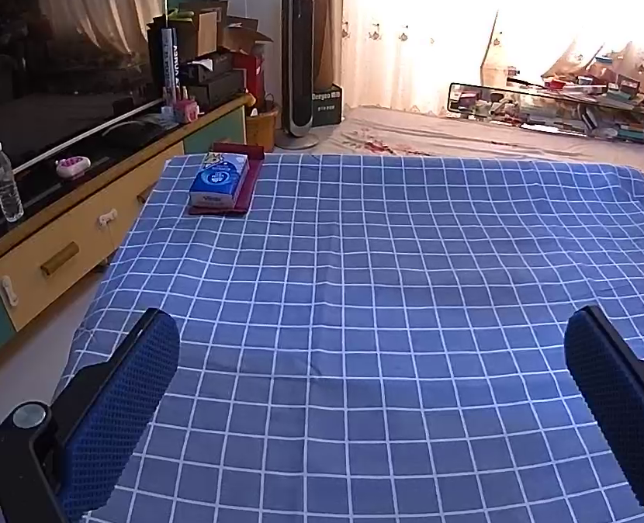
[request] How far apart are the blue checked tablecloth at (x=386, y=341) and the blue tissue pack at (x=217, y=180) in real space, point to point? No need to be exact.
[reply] 28 cm.
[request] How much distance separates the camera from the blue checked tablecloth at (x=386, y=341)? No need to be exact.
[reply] 37 cm.
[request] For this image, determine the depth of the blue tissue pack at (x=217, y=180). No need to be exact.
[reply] 53 cm.
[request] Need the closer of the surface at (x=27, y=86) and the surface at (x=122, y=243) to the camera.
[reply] The surface at (x=122, y=243).
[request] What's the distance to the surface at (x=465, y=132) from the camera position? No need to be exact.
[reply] 233 cm.
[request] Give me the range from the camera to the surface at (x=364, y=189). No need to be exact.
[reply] 57 cm.
